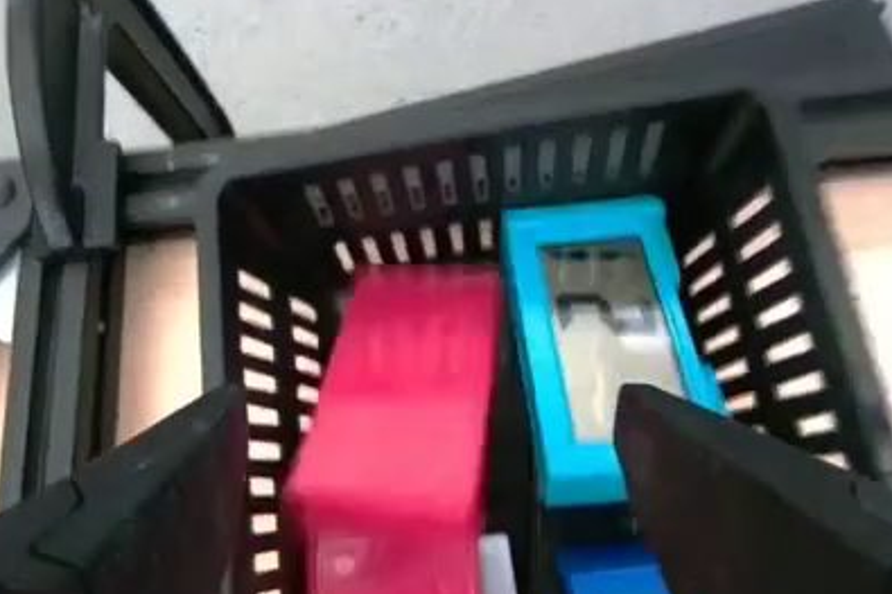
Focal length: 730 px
Q1. Is the red block at (400, 441) sitting left or right of the light blue block at (592, 328) in the photo?
a) left
b) right
A1. a

Q2. With respect to the image's vertical axis, is the red block at (400, 441) displaced down or up from the light blue block at (592, 328)?
a) down
b) up
A2. a

